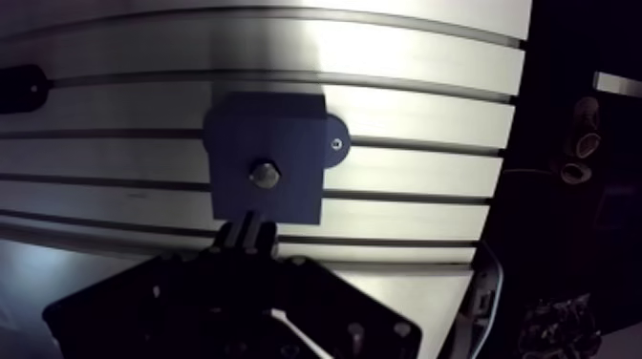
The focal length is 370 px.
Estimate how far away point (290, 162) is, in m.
0.23
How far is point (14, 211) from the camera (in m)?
0.33
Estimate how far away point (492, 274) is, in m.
0.35
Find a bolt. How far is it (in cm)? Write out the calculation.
Position in the image: (264, 175)
Endpoints: (256, 166), (274, 185)
Size in pixels = √((274 - 256)² + (185 - 166)²) = 26 px
Actual size ≈ 1.7 cm
Depth = focal length × actual size / size in pixels = 370 × 1.7 / 26 = 24.2 cm
